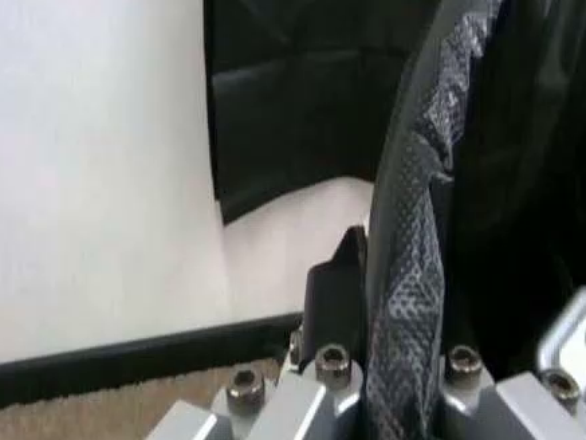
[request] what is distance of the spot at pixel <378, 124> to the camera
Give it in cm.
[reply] 48.2 cm
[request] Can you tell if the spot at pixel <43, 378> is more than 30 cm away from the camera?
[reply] yes
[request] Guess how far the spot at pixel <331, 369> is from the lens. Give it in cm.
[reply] 9.2 cm
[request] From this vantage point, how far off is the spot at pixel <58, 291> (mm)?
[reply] 482 mm
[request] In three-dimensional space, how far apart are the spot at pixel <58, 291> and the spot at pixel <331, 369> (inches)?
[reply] 18.4 in
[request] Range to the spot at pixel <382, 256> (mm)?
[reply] 96 mm
